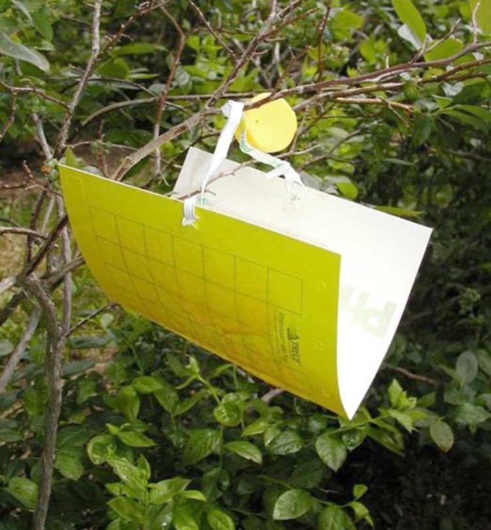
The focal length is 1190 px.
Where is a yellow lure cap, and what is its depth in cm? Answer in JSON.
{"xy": [268, 125], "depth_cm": 91.9}
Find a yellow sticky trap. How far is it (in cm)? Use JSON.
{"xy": [215, 281], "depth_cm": 86.4}
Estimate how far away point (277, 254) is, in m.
0.814
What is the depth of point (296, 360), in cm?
86.7
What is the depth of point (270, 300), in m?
0.843
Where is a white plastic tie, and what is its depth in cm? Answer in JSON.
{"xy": [217, 157], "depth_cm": 86.3}
